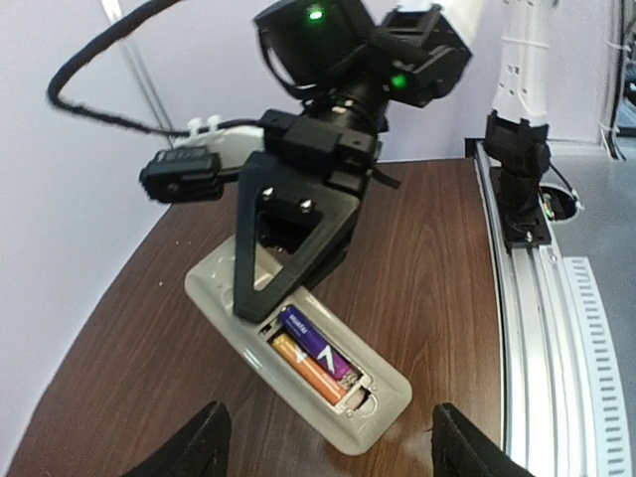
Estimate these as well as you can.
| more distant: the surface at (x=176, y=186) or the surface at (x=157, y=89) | The surface at (x=157, y=89). |
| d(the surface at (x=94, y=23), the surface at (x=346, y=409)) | 91.0 cm. |
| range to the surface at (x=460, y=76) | 23.1 cm. |
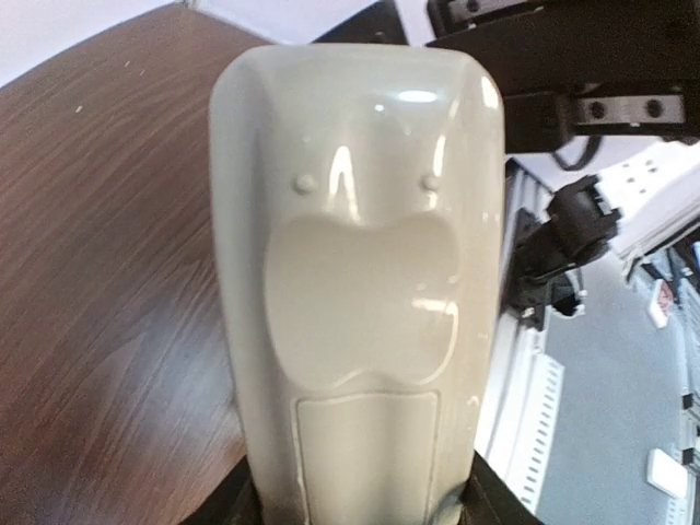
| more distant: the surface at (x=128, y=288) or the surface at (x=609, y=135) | The surface at (x=128, y=288). |
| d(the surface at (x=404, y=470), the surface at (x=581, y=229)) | 37.4 cm. |
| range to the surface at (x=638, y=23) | 6.5 cm. |
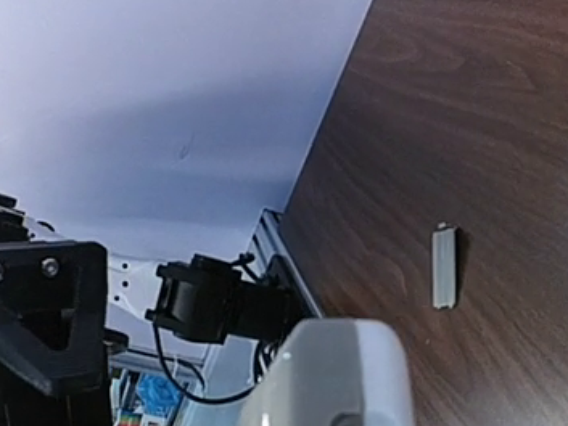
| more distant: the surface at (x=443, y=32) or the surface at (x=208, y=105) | The surface at (x=208, y=105). |
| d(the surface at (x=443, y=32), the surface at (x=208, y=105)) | 33.8 cm. |
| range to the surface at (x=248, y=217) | 78.1 cm. |
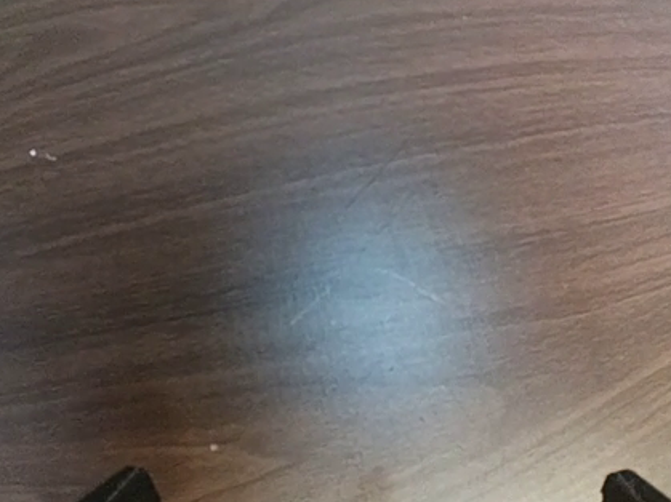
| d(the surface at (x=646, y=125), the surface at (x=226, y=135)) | 20.9 cm. |
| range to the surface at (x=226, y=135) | 21.4 cm. |
